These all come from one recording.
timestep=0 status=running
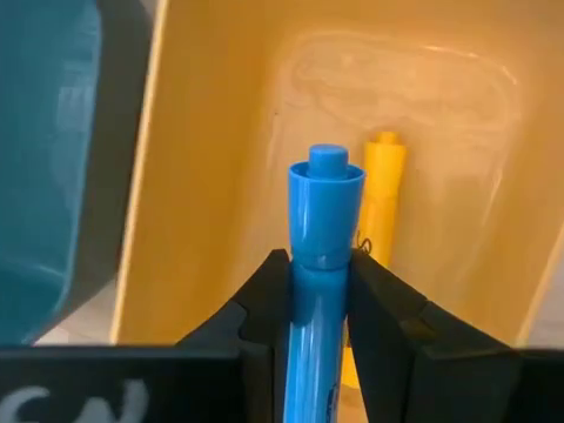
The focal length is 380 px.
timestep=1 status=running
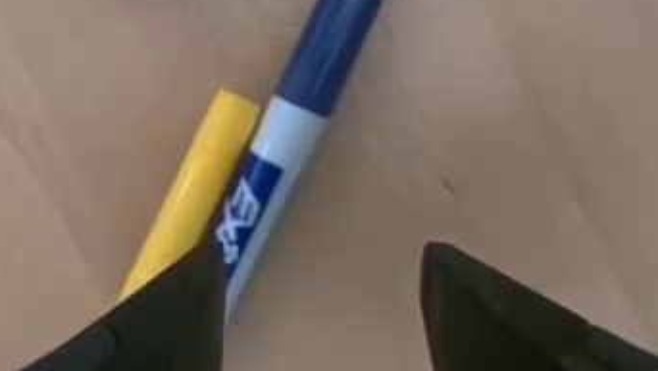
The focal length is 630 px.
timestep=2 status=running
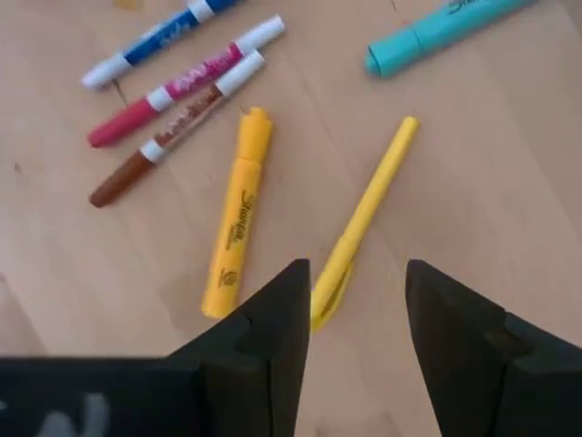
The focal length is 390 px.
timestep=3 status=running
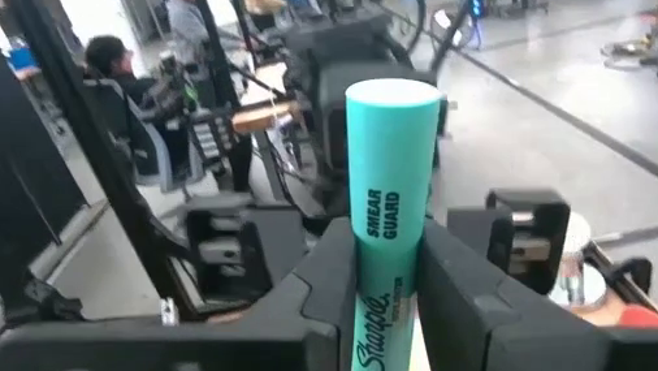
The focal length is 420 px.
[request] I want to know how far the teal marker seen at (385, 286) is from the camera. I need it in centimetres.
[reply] 9.8 centimetres
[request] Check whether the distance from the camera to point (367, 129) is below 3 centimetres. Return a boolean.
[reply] false
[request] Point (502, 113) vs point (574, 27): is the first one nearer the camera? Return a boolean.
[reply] true
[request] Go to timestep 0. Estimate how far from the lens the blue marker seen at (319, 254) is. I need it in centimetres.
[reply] 9.0 centimetres
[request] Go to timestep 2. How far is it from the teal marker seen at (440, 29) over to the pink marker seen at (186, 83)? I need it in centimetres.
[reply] 14.1 centimetres
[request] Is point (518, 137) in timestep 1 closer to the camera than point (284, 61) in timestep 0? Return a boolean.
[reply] true
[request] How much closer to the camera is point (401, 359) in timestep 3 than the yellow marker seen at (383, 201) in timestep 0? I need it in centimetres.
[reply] 5.8 centimetres
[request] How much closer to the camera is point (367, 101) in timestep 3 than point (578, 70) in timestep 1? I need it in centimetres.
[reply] 4.4 centimetres
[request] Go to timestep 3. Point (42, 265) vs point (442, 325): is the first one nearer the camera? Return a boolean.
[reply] false
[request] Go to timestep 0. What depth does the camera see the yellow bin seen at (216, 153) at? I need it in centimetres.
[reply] 16.5 centimetres
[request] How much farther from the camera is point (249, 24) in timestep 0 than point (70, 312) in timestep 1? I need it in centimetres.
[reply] 2.9 centimetres
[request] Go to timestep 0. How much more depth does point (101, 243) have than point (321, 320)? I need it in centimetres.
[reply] 10.5 centimetres
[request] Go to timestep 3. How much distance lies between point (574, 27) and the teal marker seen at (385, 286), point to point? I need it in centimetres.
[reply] 592.7 centimetres
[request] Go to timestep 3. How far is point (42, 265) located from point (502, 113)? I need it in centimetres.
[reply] 343.0 centimetres
